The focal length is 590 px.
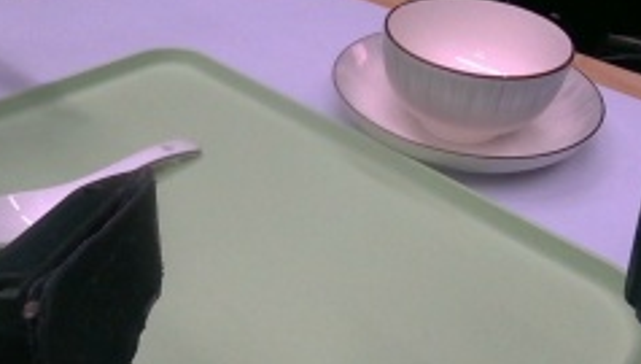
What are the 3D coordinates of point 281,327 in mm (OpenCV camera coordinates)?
(-17, 63, 256)

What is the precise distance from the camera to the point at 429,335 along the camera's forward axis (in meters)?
0.255

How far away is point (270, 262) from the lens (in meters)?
0.287

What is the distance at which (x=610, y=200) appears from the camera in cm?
34.2

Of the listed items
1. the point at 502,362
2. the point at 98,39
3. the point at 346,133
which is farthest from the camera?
the point at 98,39

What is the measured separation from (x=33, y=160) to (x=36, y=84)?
99 mm

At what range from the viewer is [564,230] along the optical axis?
0.318 metres

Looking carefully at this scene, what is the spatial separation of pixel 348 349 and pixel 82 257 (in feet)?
0.630

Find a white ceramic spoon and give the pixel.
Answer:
[57, 198]

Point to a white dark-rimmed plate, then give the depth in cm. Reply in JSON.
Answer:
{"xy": [572, 128], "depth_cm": 36.5}

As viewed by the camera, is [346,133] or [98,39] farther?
[98,39]

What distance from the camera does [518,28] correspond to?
0.379 meters

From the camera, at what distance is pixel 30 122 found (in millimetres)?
372

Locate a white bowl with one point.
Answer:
(475, 57)

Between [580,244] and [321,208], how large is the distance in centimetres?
14.0

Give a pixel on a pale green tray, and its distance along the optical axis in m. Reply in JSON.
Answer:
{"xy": [346, 297], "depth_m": 0.271}

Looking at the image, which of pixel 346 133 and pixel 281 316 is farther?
pixel 346 133

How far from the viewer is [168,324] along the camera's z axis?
0.832 feet

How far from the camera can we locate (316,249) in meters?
0.295

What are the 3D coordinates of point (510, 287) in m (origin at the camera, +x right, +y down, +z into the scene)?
(0.092, 0.051, 0.280)

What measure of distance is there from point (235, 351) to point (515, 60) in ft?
0.845
